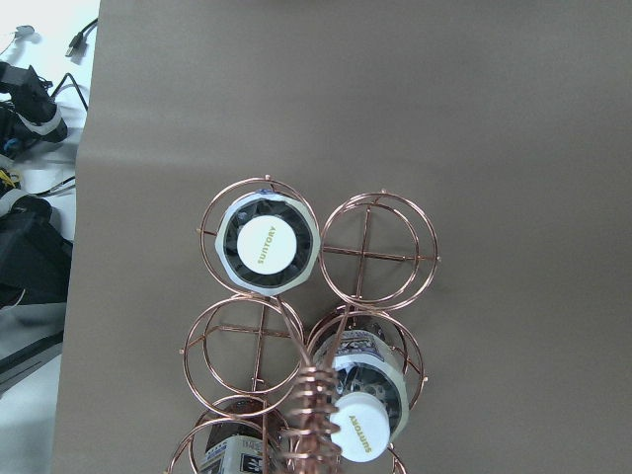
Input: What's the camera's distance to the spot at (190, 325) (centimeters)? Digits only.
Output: 44.4
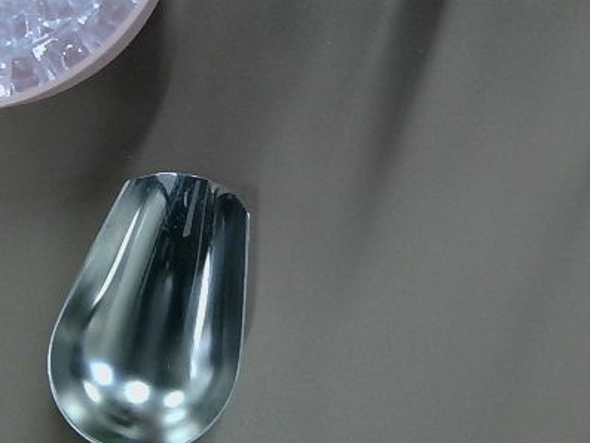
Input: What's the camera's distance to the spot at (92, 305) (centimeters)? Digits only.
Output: 35.3
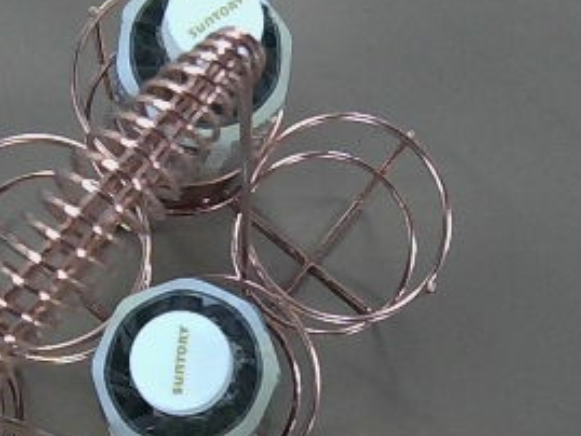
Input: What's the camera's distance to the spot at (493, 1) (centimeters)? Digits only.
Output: 54.3
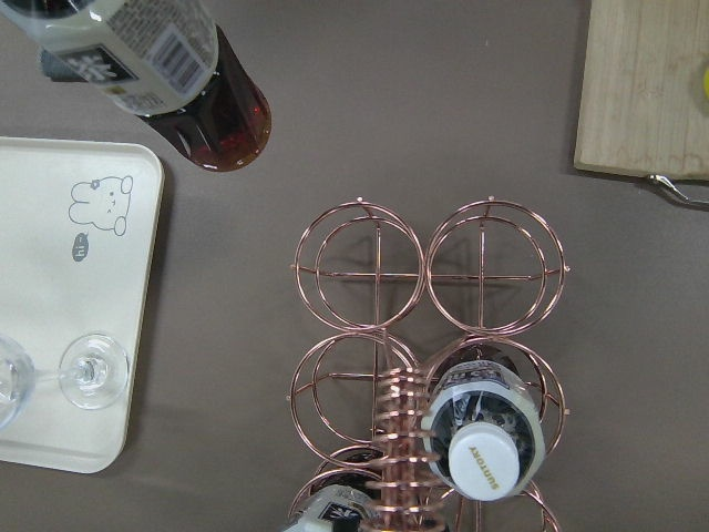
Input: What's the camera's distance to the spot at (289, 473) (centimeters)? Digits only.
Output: 44.9
